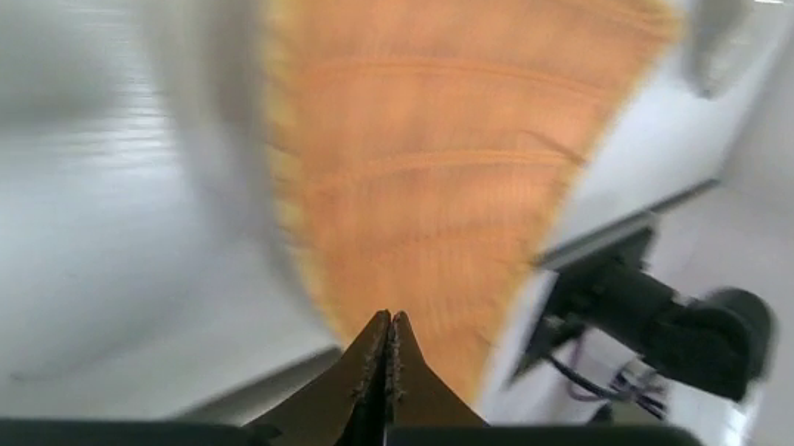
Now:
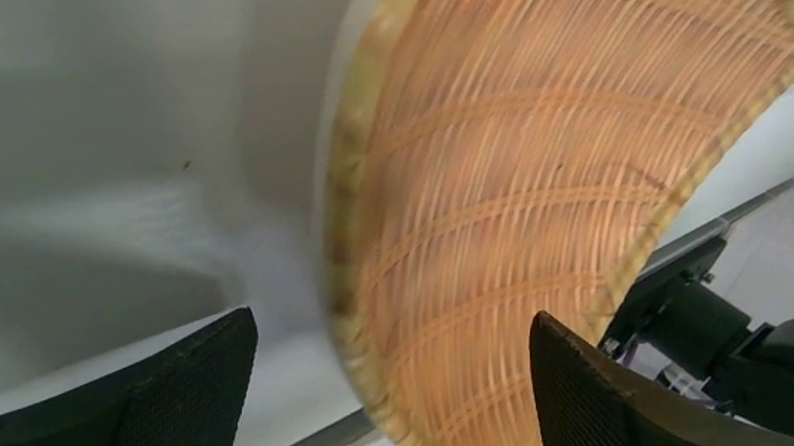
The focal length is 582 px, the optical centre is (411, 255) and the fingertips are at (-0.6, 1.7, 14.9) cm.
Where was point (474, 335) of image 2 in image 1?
[414, 274]
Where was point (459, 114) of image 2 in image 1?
[375, 68]
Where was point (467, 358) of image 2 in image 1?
[408, 292]
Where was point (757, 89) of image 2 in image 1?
[629, 64]
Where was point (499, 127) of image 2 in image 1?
[413, 87]
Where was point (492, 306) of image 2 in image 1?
[428, 251]
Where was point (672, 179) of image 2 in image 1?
[570, 143]
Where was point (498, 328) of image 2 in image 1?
[436, 271]
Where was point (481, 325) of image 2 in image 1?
[420, 266]
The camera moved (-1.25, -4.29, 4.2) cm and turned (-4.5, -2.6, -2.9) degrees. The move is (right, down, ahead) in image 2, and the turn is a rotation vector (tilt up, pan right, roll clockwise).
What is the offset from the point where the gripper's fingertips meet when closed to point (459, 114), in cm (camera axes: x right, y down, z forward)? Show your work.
Same point in image 1: (375, 68)
Lens distortion: small
Without the rotation = (375, 68) rotated by (4.5, 2.6, 2.9) degrees = (412, 16)
Disparity in y = 16 - 114 = -98 px
Pixels from centre = 16 - 255 = -239 px
Depth = (focal length × move down - pixels from centre × move ahead) / disparity = (582 × (-4.29) - (-239) × 4.2) / (-98) = (-2496.78 - (-1003.8)) / (-98) = -1492.98 / (-98) = 15.2 cm
Right of the camera = (x - centre x) × depth / focal length = (459 - 411) × 15.2 / 582 = 1.3 cm
Down from the camera = (y - centre y) × depth / focal length = (114 - 255) × 15.2 / 582 = -3.7 cm
Offset = (right, down, depth) - fingertips = (1.3, -3.7, 15.2) - (-0.6, 1.7, 14.9) = (1.9, -5.4, 0.3) cm
Would closing now pinch that exact spot? no
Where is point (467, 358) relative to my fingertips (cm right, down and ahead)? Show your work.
Same point in image 1: (408, 292)
Lens distortion: small
Without the rotation = (408, 292) rotated by (4.5, 2.6, 2.9) degrees = (434, 247)
Disparity in y = 247 - 358 = -111 px
Pixels from centre = 247 - 255 = -8 px
Depth = (focal length × move down - pixels from centre × move ahead) / disparity = (582 × (-4.29) - (-8) × 4.2) / (-111) = (-2496.78 - (-33.6)) / (-111) = -2463.18 / (-111) = 22.2 cm
Right of the camera = (x - centre x) × depth / focal length = (467 - 411) × 22.2 / 582 = 2.1 cm
Down from the camera = (y - centre y) × depth / focal length = (358 - 255) × 22.2 / 582 = 3.9 cm
Offset = (right, down, depth) - fingertips = (2.1, 3.9, 22.2) - (-0.6, 1.7, 14.9) = (2.7, 2.2, 7.3) cm
Would closing now pinch that exact spot? no
